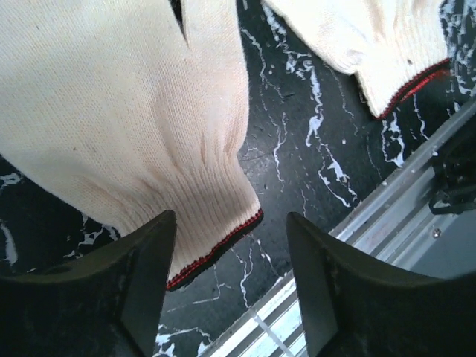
Q: Should the jaws be shifted right to match up with the beige red-cuffed glove located at [387, 42]? (Y/N)
A: Y
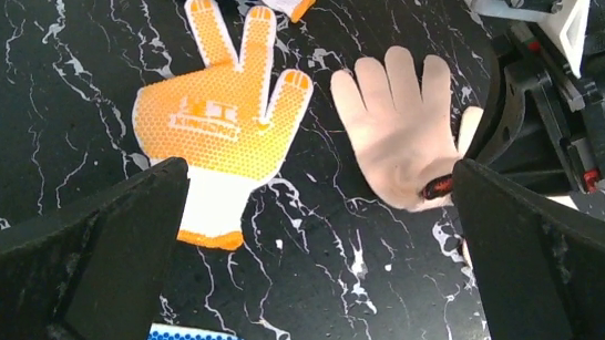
Q: Should the jaws be shifted right to match up with the yellow glove located at [205, 116]? (Y/N)
A: N
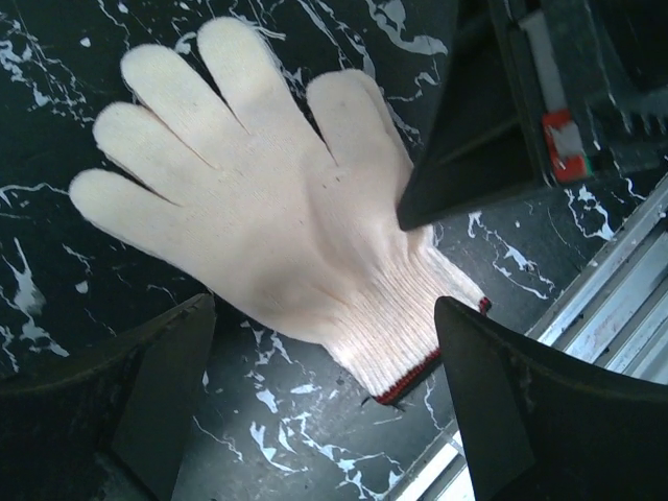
Q: Should the jaws be shifted right to match up with the beige glove? (Y/N)
A: N
